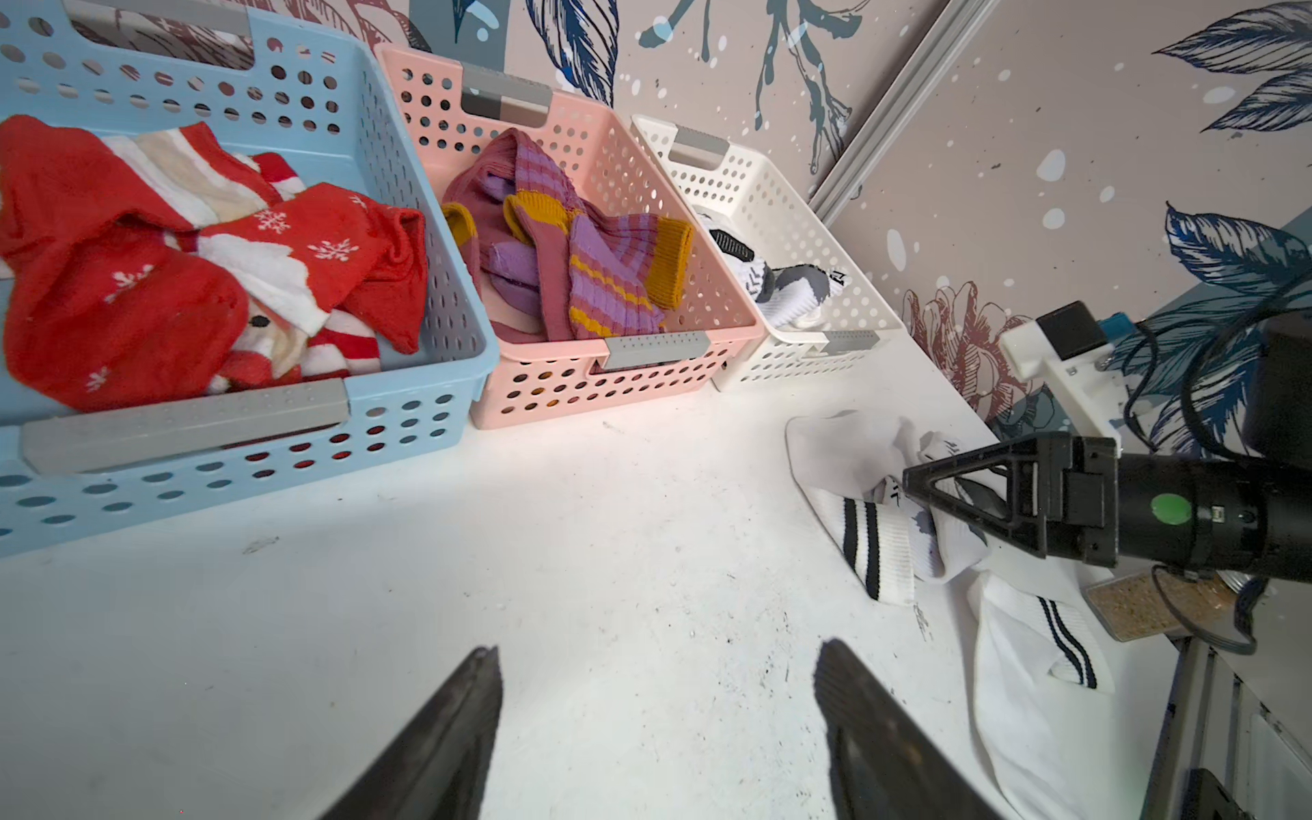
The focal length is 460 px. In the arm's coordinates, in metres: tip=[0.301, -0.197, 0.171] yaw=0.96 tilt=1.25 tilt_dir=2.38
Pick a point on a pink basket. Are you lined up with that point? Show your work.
Pink basket: at (549, 380)
Where the gripper would land if it went straight down: (501, 763)
Offset right in the picture ~ -0.019 m, after correcting for the viewing angle (in raw pixels, the point is right of the landing spot)
Offset up in the picture ~ 0.165 m
Picture right, in the arm's axes = (cos(yaw), sin(yaw)) = (cos(0.96), sin(0.96)) = (0.574, 0.819)
Picture up, in the arm's axes = (-sin(yaw), cos(yaw)) = (-0.819, 0.574)
Move = offset right * picture right + offset up * picture up = -0.019 * (0.574, 0.819) + 0.165 * (-0.819, 0.574) = (-0.146, 0.079) m
Target = tip + move = (0.301, -0.197) + (-0.146, 0.079) = (0.155, -0.118) m
Distance to move = sqrt((-0.146)**2 + 0.079**2) = 0.166 m
Lined up (within 0.02 m)? 0.166 >= 0.02, so no
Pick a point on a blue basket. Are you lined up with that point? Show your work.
Blue basket: at (311, 106)
Where the gripper would land if it went straight down: (501, 763)
Offset right in the picture ~ -0.225 m
Offset up in the picture ~ 0.351 m
Picture right, in the arm's axes = (cos(yaw), sin(yaw)) = (cos(0.96), sin(0.96)) = (0.574, 0.819)
Picture up, in the arm's axes = (-sin(yaw), cos(yaw)) = (-0.819, 0.574)
Move = offset right * picture right + offset up * picture up = -0.225 * (0.574, 0.819) + 0.351 * (-0.819, 0.574) = (-0.417, 0.017) m
Target = tip + move = (0.301, -0.197) + (-0.417, 0.017) = (-0.116, -0.180) m
Distance to move = sqrt((-0.417)**2 + 0.017**2) = 0.417 m
Lined up (within 0.02 m)? 0.417 >= 0.02, so no
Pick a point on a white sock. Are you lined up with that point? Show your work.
White sock: at (1022, 650)
Where the gripper would land if it went straight down: (501, 763)
Offset right in the picture ~ 0.396 m
Offset up in the picture ~ 0.087 m
Picture right, in the arm's axes = (cos(yaw), sin(yaw)) = (cos(0.96), sin(0.96)) = (0.574, 0.819)
Picture up, in the arm's axes = (-sin(yaw), cos(yaw)) = (-0.819, 0.574)
Move = offset right * picture right + offset up * picture up = 0.396 * (0.574, 0.819) + 0.087 * (-0.819, 0.574) = (0.156, 0.374) m
Target = tip + move = (0.301, -0.197) + (0.156, 0.374) = (0.457, 0.177) m
Distance to move = sqrt(0.156**2 + 0.374**2) = 0.405 m
Lined up (within 0.02 m)? 0.405 >= 0.02, so no
